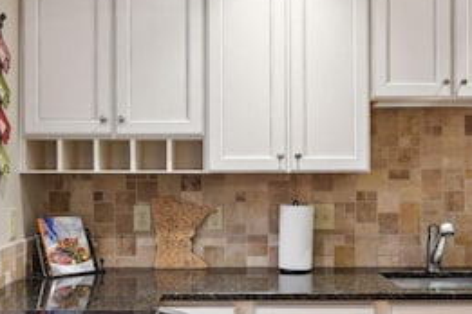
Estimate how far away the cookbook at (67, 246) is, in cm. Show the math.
Edges: (62, 215), (72, 276)
True size ~ 25.1 cm
Size in the image = sqrt((72 - 62)**2 + (276 - 215)**2) = 62 px
Focal length ~ 670 px
Depth = focal length * true size / size in the image = 670 * 25.1 / 62 = 271.2 cm
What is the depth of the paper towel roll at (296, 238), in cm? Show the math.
Edges: (296, 202), (295, 273)
True size ~ 29.5 cm
Size in the image = sqrt((296 - 295)**2 + (273 - 202)**2) = 71 px
Depth = focal length * true size / size in the image = 670 * 29.5 / 71 = 278.4 cm
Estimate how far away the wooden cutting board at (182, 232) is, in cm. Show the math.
Edges: (181, 197), (181, 269)
True size ~ 31.8 cm
Size in the image = 269 - 197 = 72 px
Depth = focal length * true size / size in the image = 670 * 31.8 / 72 = 295.9 cm
